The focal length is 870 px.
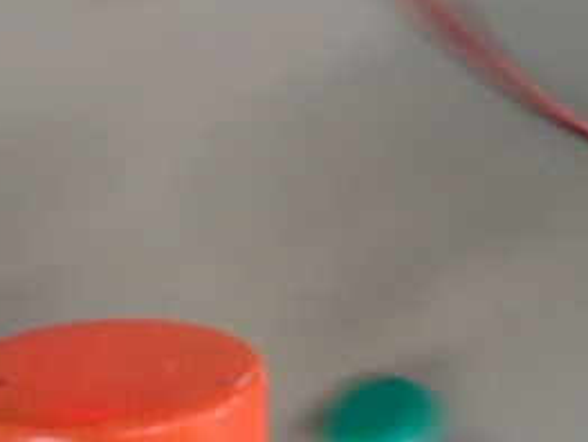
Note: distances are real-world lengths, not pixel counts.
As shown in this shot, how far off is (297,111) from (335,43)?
0.024m

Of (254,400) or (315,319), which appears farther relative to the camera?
(315,319)

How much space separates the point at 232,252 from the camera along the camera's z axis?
28.6 centimetres

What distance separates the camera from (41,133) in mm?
260

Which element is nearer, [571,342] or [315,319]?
[315,319]

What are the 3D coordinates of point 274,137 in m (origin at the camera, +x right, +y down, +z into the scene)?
(-0.007, -0.026, 0.278)

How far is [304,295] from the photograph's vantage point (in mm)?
296

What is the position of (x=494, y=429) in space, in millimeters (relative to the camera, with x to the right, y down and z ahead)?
(73, 77, 329)

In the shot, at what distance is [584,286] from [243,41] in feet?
0.494

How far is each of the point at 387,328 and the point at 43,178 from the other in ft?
0.420

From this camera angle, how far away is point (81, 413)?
10.2cm

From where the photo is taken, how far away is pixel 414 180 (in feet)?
0.964

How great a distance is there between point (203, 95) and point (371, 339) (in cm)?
10.4

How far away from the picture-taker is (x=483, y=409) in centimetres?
32.6

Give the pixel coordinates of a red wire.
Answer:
[474,41]

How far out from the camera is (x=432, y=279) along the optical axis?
30.6 centimetres

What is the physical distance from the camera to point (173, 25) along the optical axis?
10.29 inches
